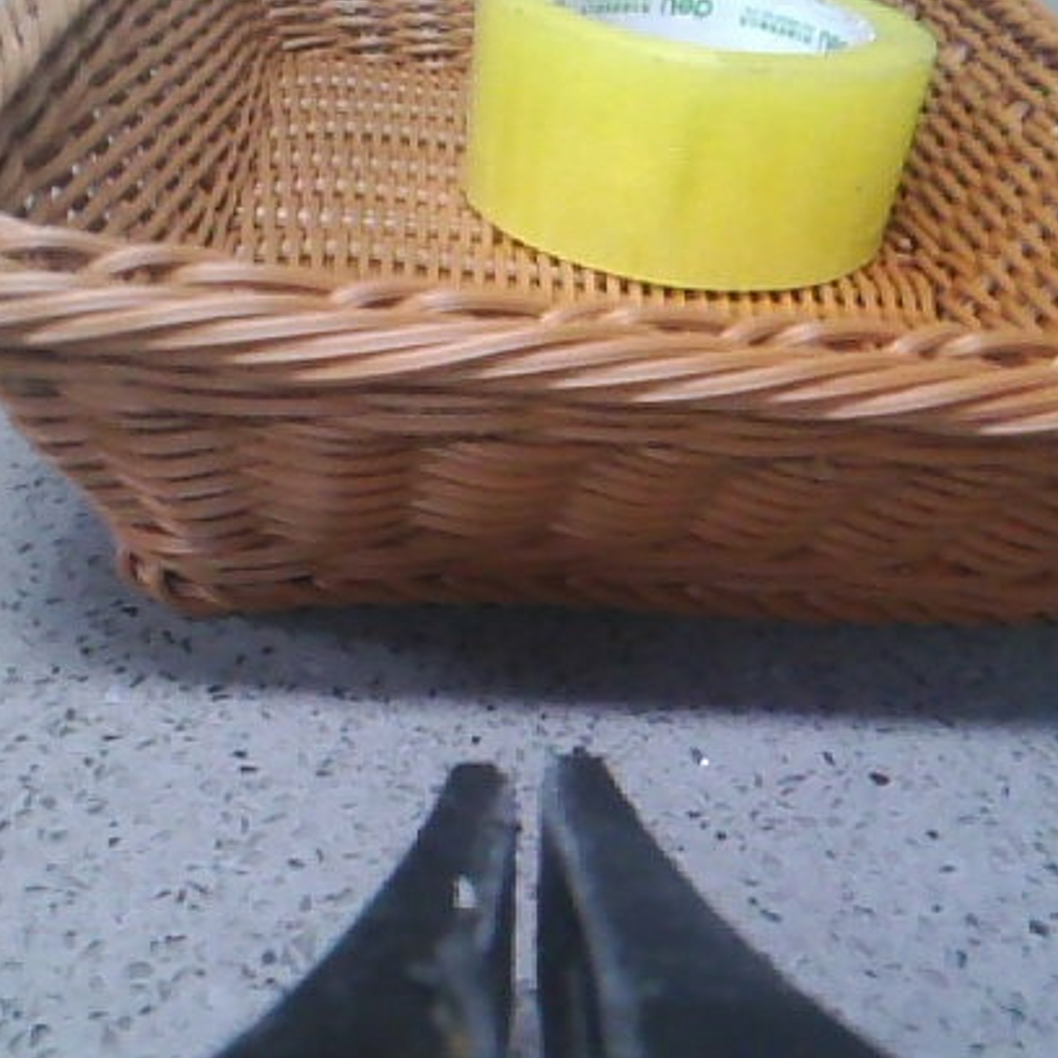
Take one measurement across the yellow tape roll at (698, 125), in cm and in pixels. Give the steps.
Actual size ≈ 10.4 cm
Edge pixels: (468, 136), (911, 136)
Apparent size = 911 − 468 = 443 px
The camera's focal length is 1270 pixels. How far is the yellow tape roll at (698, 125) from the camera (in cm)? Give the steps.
Distance from the camera = focal length × actual size ÷ apparent size = 1270 × 10.4 ÷ 443 = 29.8 cm
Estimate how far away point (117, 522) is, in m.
0.181
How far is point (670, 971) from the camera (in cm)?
7.6
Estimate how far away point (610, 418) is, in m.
0.157
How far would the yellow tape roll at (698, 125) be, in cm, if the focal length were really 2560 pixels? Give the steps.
Distance from the camera = focal length × actual size ÷ apparent size = 2560 × 10.4 ÷ 443 = 60.1 cm
